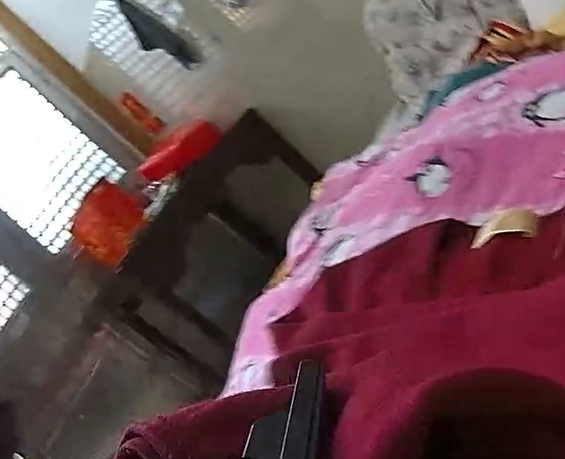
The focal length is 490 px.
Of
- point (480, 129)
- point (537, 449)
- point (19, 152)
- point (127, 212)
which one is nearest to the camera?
point (537, 449)

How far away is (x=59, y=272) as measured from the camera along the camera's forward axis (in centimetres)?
231.6

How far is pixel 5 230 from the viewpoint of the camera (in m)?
2.233

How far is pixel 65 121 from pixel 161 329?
1282 millimetres

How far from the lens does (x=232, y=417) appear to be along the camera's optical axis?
123 millimetres

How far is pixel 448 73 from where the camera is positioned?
876 millimetres

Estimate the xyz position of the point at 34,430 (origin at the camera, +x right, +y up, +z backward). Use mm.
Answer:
(-1276, -977, -2074)

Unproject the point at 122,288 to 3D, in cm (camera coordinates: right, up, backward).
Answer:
(-60.8, -21.7, -177.1)

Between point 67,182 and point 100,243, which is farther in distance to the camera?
point 67,182

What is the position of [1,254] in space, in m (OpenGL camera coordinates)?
(-1.443, -0.110, -2.200)

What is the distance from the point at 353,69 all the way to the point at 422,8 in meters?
0.665

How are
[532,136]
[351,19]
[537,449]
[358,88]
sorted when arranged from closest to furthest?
[537,449] < [532,136] < [351,19] < [358,88]

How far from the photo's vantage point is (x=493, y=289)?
10.24 inches

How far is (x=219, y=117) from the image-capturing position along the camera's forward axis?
215.4cm

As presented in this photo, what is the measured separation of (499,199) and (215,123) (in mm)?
1993

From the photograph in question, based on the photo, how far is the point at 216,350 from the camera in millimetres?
2488

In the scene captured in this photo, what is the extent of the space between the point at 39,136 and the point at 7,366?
4.032 ft

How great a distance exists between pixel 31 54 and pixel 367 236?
2.729 m

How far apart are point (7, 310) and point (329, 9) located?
2009mm

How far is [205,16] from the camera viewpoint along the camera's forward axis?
1.697 meters

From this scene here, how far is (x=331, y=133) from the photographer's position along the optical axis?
1.826 metres

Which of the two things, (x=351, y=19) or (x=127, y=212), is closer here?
(x=351, y=19)

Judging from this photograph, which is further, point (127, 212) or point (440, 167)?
point (127, 212)
